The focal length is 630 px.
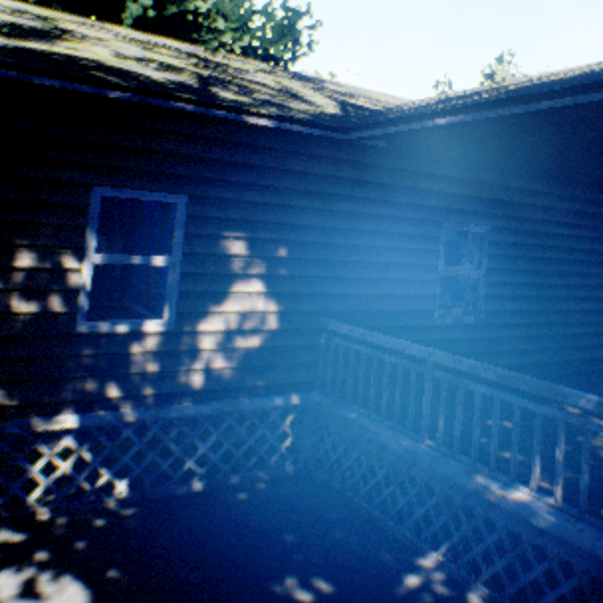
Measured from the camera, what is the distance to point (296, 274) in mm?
8735

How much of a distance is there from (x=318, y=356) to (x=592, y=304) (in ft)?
19.6

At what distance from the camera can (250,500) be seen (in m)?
8.31

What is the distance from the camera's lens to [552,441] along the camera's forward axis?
743 cm

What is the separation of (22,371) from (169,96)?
10.8 ft

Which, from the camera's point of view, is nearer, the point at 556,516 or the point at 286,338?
the point at 556,516

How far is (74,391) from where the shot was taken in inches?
305

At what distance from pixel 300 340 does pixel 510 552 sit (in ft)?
13.0

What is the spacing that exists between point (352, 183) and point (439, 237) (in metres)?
1.80

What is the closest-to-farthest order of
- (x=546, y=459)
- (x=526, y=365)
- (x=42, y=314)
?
(x=546, y=459) < (x=42, y=314) < (x=526, y=365)

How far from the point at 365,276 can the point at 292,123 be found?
115 inches

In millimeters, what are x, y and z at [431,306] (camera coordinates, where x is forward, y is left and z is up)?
(9854, -2051, -55)

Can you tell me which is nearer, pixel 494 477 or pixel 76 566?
pixel 494 477

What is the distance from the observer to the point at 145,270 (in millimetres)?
16638

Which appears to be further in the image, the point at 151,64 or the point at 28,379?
the point at 151,64

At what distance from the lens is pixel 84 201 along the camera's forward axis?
747cm

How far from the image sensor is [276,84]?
1009cm

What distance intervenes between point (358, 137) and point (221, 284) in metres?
2.55

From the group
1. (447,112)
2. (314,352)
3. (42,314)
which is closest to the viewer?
(447,112)

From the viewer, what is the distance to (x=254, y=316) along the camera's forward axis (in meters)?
8.56

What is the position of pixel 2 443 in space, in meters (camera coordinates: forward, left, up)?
(7.60, 2.96, -1.36)

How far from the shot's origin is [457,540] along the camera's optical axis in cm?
652

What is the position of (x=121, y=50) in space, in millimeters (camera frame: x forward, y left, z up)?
(8834, 2398, 3454)
